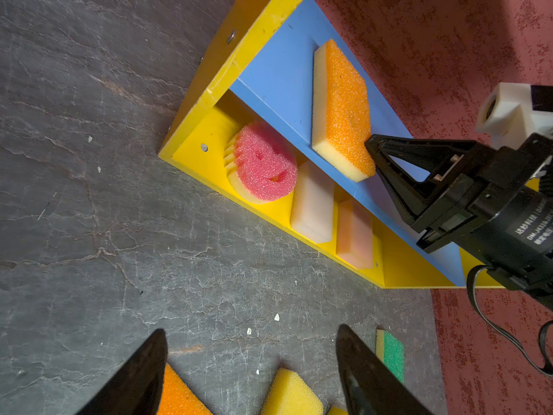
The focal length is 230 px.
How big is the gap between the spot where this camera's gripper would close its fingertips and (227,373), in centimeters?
20.2

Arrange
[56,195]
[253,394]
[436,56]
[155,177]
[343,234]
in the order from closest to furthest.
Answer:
1. [56,195]
2. [155,177]
3. [253,394]
4. [343,234]
5. [436,56]

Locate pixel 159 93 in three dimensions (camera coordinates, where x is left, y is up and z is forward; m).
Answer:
(0.143, 0.130, 0.269)

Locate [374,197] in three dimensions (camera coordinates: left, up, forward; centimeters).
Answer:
(-10.5, 1.0, 26.8)

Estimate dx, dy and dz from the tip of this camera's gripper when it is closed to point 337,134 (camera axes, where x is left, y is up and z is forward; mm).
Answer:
(-61, 108, 109)

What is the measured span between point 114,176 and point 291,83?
188 millimetres

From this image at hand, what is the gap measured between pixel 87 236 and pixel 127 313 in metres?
0.073

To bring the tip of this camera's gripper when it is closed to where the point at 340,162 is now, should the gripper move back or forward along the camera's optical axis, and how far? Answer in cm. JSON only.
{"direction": "forward", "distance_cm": 12.6}

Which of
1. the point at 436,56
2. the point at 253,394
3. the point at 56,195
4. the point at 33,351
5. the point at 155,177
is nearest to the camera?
the point at 33,351

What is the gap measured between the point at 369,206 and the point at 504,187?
0.392 feet

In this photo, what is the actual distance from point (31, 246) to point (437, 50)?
68.5 cm

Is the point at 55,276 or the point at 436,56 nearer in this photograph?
the point at 55,276

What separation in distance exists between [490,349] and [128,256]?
0.871 m

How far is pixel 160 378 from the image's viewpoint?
0.272 feet

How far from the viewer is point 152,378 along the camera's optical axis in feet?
0.250

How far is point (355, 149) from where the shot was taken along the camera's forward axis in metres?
0.221

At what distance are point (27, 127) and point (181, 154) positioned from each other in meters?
0.131

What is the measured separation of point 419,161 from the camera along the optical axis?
0.233 meters

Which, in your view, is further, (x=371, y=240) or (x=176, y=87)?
(x=371, y=240)

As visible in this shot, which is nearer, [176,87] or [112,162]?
[112,162]

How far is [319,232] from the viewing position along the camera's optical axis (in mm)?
363

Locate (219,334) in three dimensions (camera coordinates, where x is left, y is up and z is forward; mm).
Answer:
(64, -132, 255)

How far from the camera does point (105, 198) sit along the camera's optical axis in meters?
0.206

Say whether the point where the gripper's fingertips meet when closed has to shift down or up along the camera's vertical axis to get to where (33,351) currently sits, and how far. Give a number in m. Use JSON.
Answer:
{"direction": "down", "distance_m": 0.048}

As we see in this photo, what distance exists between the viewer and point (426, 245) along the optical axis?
0.781 feet

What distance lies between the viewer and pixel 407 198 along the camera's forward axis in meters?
0.210

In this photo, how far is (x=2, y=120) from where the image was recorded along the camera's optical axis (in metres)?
0.166
